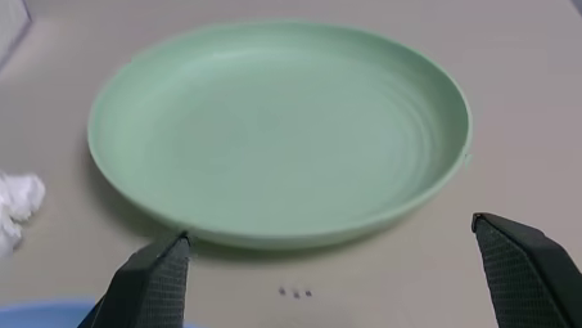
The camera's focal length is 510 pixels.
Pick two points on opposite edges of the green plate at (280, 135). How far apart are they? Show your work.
Real span ≈ 18.3 cm
Opposite edges: (89, 135), (470, 135)
Span in pixels = 470 - 89 = 381 px
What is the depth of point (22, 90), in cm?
31.9
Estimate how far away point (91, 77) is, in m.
0.329
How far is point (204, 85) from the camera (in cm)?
30.8
